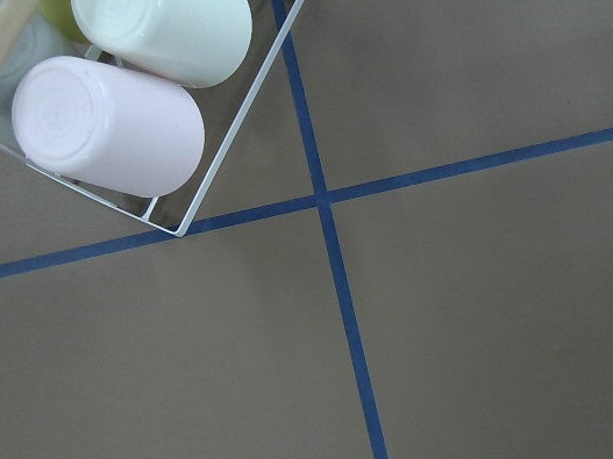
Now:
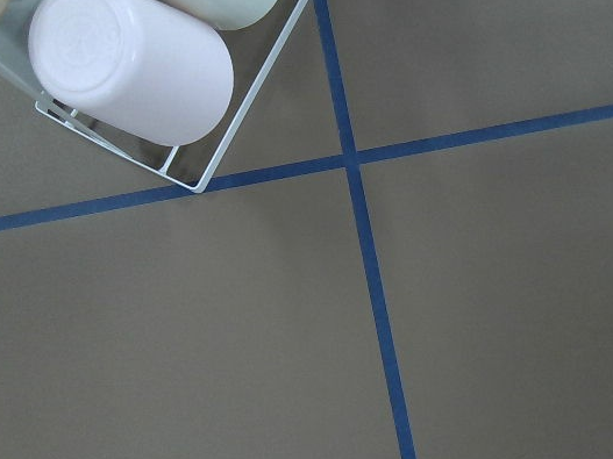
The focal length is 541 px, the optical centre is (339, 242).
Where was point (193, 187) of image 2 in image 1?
[174, 232]
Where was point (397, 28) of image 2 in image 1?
[361, 75]
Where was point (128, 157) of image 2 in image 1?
[113, 206]
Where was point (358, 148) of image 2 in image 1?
[329, 188]
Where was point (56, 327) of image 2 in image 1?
[48, 369]
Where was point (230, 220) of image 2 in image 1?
[211, 261]
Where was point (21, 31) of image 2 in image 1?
[5, 105]
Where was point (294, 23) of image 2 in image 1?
[265, 75]
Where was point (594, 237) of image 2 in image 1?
[555, 264]
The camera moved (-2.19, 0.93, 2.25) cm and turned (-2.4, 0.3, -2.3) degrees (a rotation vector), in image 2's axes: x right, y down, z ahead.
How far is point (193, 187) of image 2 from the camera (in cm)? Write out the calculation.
Same point in image 1: (174, 232)
Lens distortion: small
Corrected for the turn = (174, 232) rotated by (2.4, -0.3, 2.3) degrees = (172, 203)
Parallax in x = 172 − 193 = -21 px
Pixels from centre = 172 − 339 = -167 px
Depth = (focal length × move right − pixels from centre × move ahead) ÷ parallax = (541 × (-2.19) − (-167) × 2.25) ÷ (-21) = (-1184.79 − (-375.75)) ÷ (-21) = -809.04 ÷ (-21) = 38.5 cm
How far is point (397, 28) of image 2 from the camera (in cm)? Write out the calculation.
Same point in image 1: (361, 75)
Lens distortion: small
Corrected for the turn = (361, 75) rotated by (2.4, -0.3, 2.3) degrees = (366, 51)
Parallax in x = 366 − 397 = -31 px
Pixels from centre = 366 − 339 = 27 px
Depth = (focal length × move right − pixels from centre × move ahead) ÷ parallax = (541 × (-2.19) − 27 × 2.25) ÷ (-31) = (-1184.79 − 60.75) ÷ (-31) = -1245.54 ÷ (-31) = 40.2 cm
